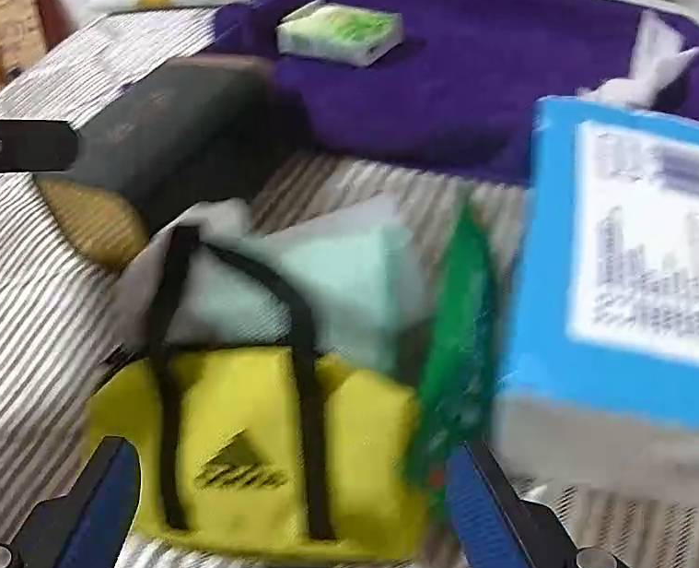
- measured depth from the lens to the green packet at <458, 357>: 17.4 centimeters
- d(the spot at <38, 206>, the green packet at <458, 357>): 29.5 centimeters
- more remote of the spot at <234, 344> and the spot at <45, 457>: the spot at <45, 457>
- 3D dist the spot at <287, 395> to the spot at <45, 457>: 13.1 centimeters
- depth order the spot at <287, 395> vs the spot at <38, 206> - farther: the spot at <38, 206>
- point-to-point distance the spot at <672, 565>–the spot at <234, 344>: 16.6 centimeters
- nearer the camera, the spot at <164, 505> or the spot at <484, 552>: the spot at <484, 552>
